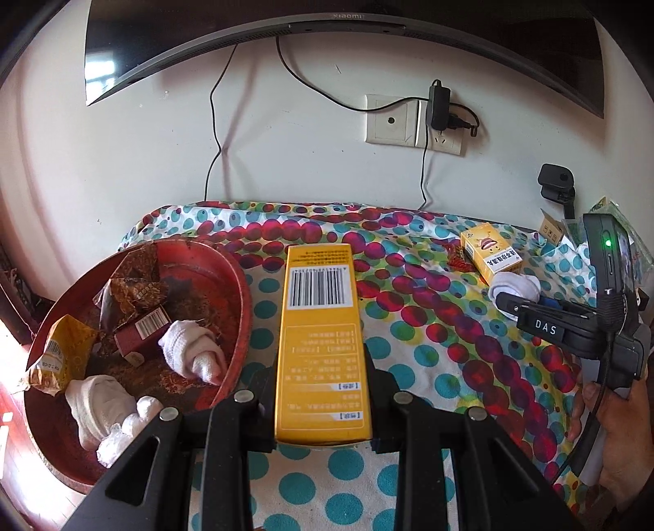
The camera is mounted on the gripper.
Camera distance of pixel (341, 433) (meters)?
0.06 m.
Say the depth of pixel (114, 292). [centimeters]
Roughly 18 cm from the viewpoint.
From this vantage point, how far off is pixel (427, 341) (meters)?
Its depth is about 0.22 m.
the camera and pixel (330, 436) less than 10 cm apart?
yes
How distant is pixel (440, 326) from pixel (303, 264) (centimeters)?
About 18 cm apart.
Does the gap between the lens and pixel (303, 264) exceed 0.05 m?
yes
